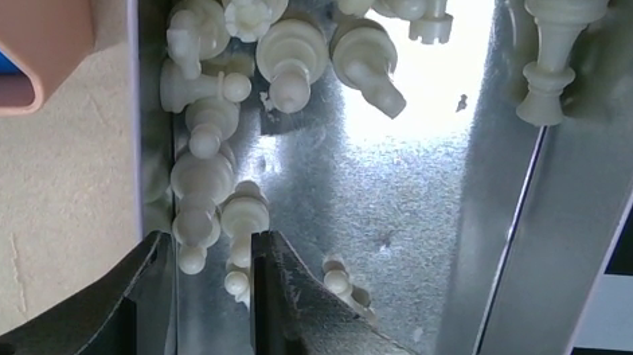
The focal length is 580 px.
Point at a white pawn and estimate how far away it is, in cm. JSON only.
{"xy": [289, 49], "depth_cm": 15.4}
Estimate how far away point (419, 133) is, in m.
0.176
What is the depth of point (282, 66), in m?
0.151
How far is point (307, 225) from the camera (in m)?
0.193
